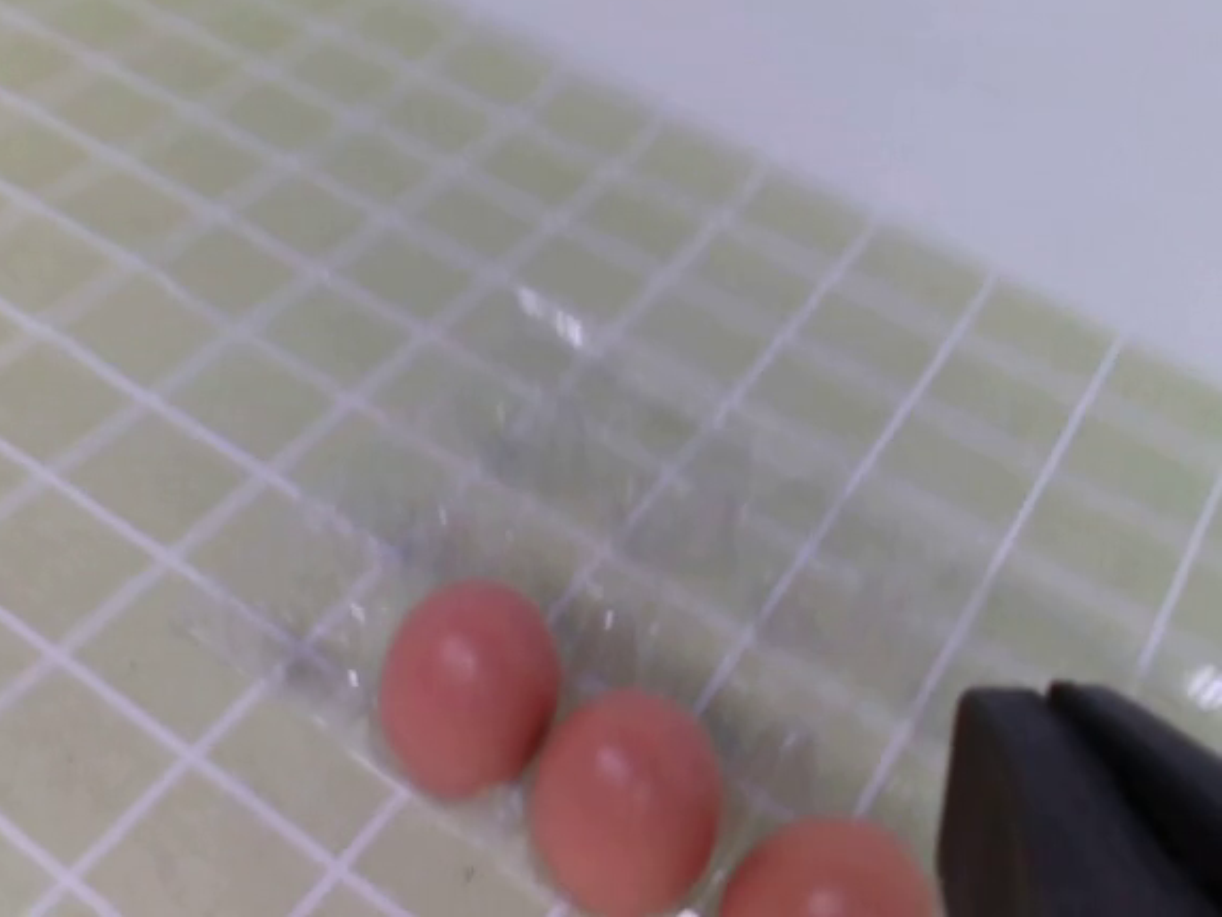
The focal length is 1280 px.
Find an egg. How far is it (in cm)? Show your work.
Position in the image: (628, 790)
Endpoints: (529, 803), (721, 803)
Apparent span = 721 − 529 = 192 px
Real span ≈ 4.4 cm
Distance = focal length × real span ÷ apparent span = 1280 × 4.4 ÷ 192 = 29.3 cm
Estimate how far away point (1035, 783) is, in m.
0.10
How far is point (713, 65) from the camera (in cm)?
49.5
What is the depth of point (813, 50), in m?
0.47
